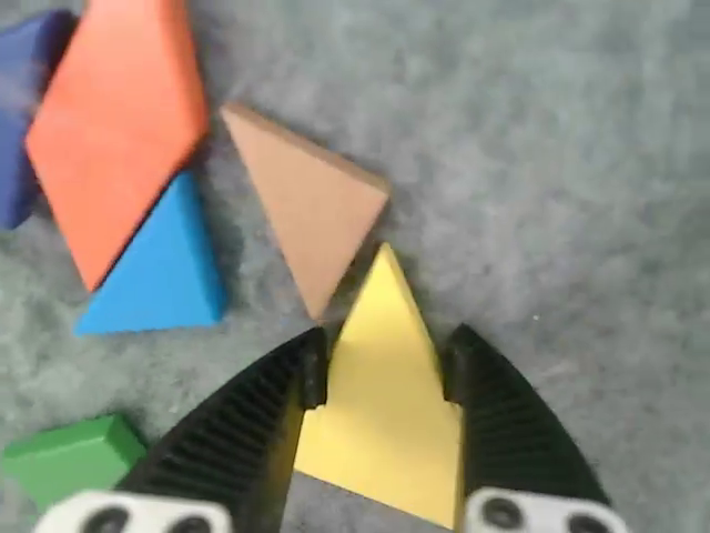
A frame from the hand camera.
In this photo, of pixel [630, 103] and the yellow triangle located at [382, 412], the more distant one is the yellow triangle located at [382, 412].
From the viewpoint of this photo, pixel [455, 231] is 10.4 centimetres away.
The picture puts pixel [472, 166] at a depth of 9.7 centimetres.
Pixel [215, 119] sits 9.6 centimetres from the camera.
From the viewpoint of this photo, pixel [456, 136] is 9.5 centimetres away.
